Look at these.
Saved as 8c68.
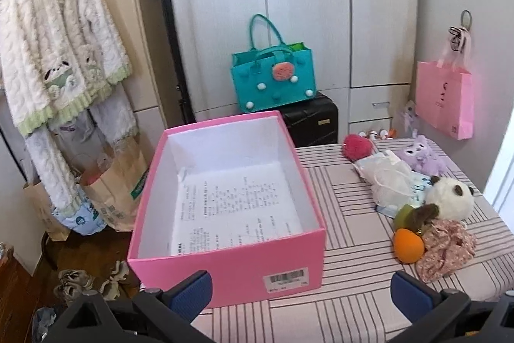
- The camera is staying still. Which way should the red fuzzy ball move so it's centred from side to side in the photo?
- left
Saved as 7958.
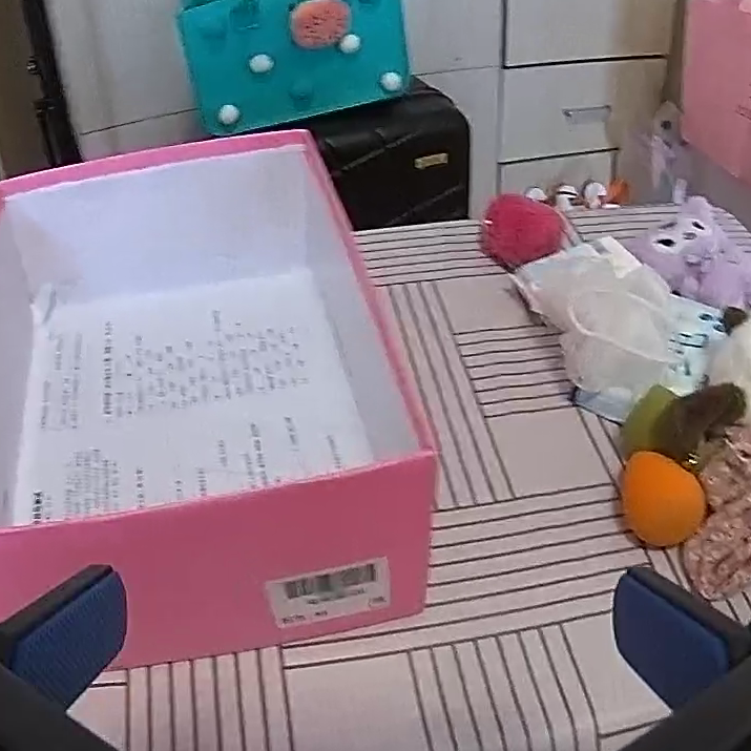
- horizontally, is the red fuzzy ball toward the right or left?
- right
